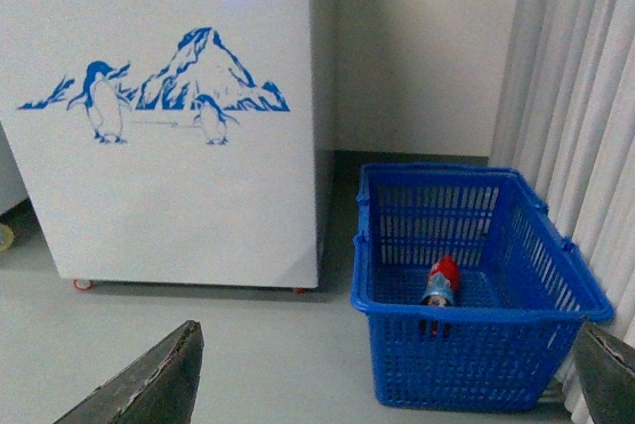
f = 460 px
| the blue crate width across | 33.7 centimeters. |
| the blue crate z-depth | 63.7 centimeters. |
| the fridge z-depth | 73.9 centimeters. |
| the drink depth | 91.7 centimeters. |
